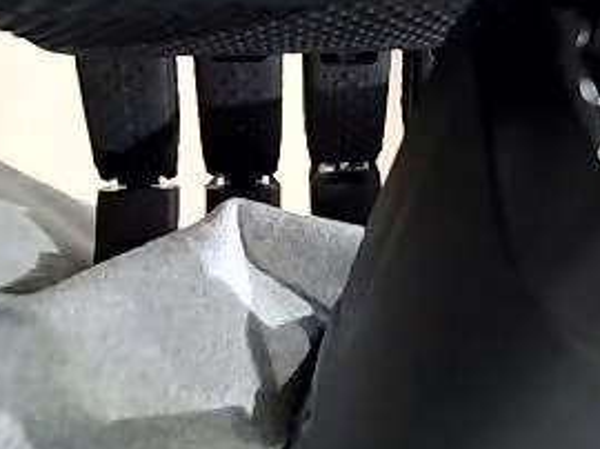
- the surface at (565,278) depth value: 7 cm
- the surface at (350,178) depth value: 13 cm
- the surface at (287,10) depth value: 8 cm
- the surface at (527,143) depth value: 7 cm
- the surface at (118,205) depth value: 14 cm
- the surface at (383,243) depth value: 9 cm
